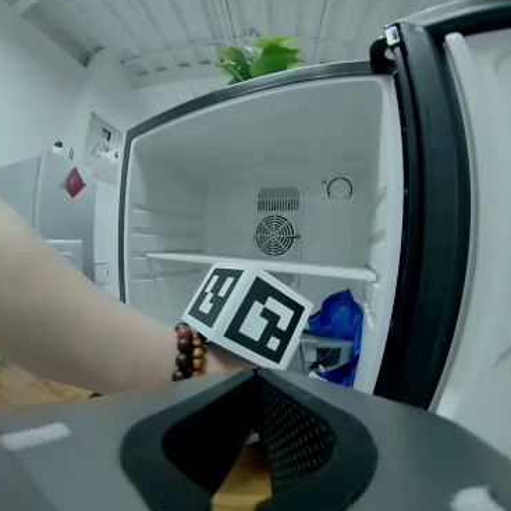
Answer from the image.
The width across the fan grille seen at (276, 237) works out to 8.1cm.
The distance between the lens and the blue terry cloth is 26.8cm.
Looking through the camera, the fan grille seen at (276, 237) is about 41.4cm away.
